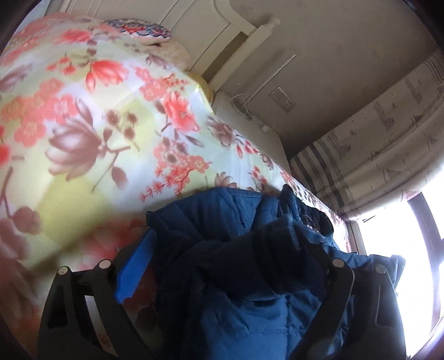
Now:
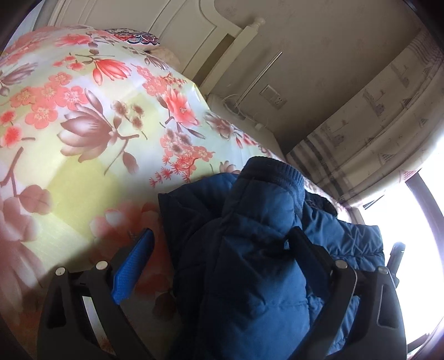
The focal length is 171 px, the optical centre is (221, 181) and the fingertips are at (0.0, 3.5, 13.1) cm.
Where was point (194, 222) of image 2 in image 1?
[181, 241]
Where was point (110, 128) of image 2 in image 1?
[99, 141]
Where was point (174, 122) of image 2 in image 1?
[171, 129]
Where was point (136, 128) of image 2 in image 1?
[127, 140]
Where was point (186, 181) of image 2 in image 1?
[177, 196]
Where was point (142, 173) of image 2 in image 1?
[132, 188]
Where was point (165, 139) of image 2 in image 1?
[159, 149]
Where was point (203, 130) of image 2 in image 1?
[202, 137]
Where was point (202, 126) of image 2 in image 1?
[202, 132]
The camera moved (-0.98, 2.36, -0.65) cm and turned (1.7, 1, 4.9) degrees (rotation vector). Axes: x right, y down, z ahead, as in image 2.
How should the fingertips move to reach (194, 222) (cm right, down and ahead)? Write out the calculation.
Same point in image 1: (181, 241)
Lens distortion: too large to triangulate
Depth ≈ 12.1 cm
Right of the camera = (x - centre x) · depth / focal length = (194 - 221) · 12.1 / 171 = -1.9 cm
Down from the camera = (y - centre y) · depth / focal length = (222 - 181) · 12.1 / 171 = 2.9 cm
From the fingertips = (right, down, depth) - fingertips = (-1.9, 2.9, 12.1) - (0.0, 3.5, 13.1) = (-1.9, -0.6, -1.0) cm
Between the fingers? yes
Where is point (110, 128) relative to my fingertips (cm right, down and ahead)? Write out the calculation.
Same point in image 1: (99, 141)
Lens distortion: too large to triangulate
Depth ≈ 11.8 cm
Right of the camera ≈ -9.5 cm
Down from the camera ≈ -4.5 cm
From the fingertips = (right, down, depth) - fingertips = (-9.5, -4.5, 11.8) - (0.0, 3.5, 13.1) = (-9.5, -8.0, -1.3) cm
Between the fingers? no
